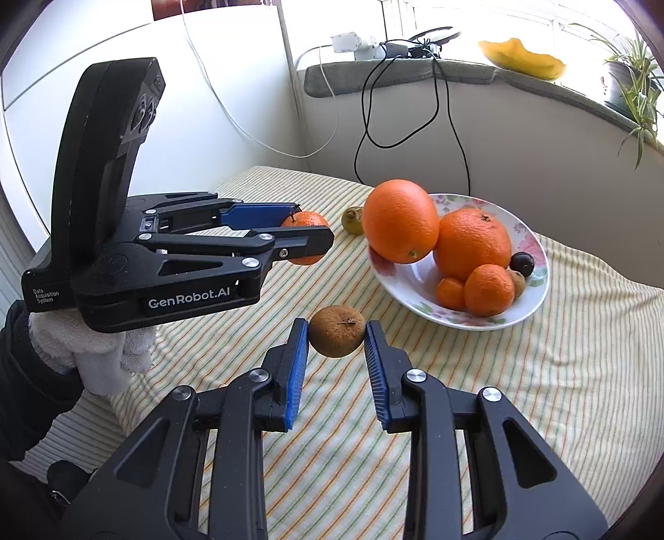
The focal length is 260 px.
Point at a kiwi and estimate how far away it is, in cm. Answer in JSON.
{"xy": [335, 327], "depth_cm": 10.9}
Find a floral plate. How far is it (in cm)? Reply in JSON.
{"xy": [411, 283], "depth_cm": 21.1}
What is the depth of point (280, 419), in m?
0.064
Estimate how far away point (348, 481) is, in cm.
11.5
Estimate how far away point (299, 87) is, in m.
0.513
